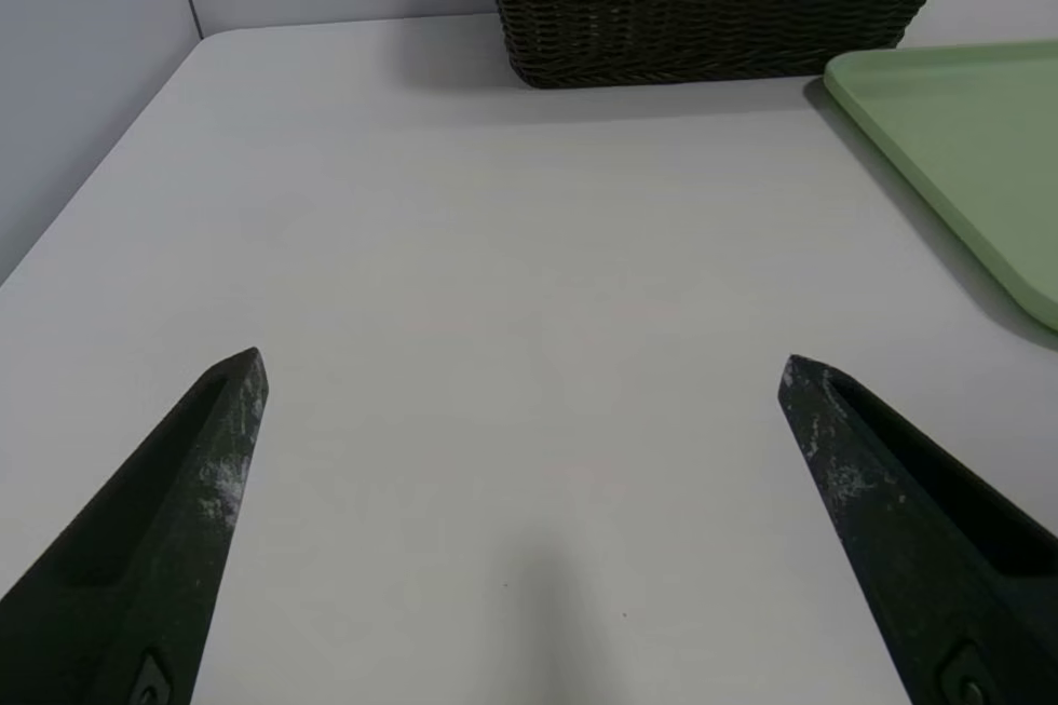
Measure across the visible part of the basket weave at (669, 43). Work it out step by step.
Physical span: about 24.0 cm
Endpoints: (505, 43), (895, 43)
Apparent span = 895 - 505 = 390 px
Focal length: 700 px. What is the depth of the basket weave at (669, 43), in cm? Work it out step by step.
Depth = focal length * physical span / apparent span = 700 * 24.0 / 390 = 43.1 cm
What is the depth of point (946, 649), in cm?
8.1
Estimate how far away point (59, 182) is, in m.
0.39
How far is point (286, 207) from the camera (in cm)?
35.2
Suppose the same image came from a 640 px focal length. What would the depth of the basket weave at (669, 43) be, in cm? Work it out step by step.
Depth = focal length * physical span / apparent span = 640 * 24.0 / 390 = 39.4 cm
